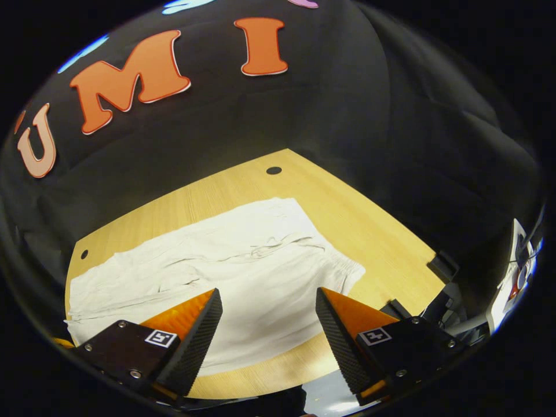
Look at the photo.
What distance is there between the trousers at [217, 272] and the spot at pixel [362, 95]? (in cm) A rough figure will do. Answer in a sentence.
The spot at pixel [362, 95] lies at a distance from the trousers at [217, 272] of about 90 centimetres.
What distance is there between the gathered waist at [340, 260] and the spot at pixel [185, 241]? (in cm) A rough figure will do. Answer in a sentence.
The spot at pixel [185, 241] lies at a distance from the gathered waist at [340, 260] of about 35 centimetres.
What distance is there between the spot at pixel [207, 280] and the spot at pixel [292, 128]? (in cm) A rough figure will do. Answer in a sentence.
The spot at pixel [292, 128] lies at a distance from the spot at pixel [207, 280] of about 69 centimetres.
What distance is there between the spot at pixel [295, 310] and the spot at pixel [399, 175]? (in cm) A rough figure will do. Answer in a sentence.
The spot at pixel [399, 175] lies at a distance from the spot at pixel [295, 310] of about 84 centimetres.
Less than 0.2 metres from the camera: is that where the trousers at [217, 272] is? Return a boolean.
false
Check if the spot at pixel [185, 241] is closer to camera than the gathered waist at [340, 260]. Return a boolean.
false
